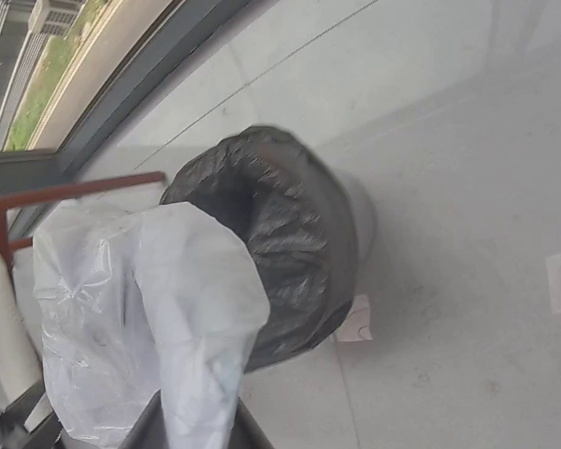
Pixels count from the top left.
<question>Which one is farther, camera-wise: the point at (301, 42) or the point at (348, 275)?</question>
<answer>point at (301, 42)</answer>
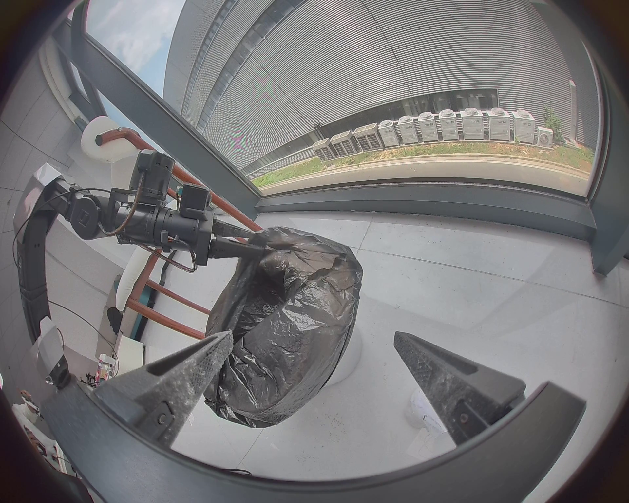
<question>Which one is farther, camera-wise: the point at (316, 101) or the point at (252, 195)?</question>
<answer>point at (252, 195)</answer>
